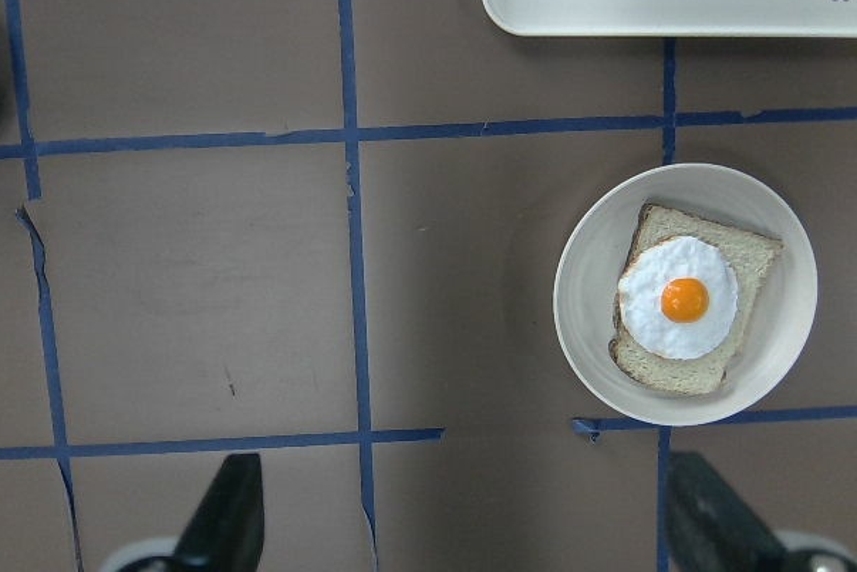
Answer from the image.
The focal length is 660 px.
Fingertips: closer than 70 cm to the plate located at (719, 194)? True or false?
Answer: True
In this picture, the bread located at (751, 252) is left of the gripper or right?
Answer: Looks like right.
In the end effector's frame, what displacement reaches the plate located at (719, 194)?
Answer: Move 8.8 in to the right, 2.0 in up and 13.4 in forward.
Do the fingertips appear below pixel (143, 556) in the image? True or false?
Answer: False.
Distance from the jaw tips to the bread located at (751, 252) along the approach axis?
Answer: 13.2 in more.
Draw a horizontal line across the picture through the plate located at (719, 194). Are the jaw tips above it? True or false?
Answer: False.
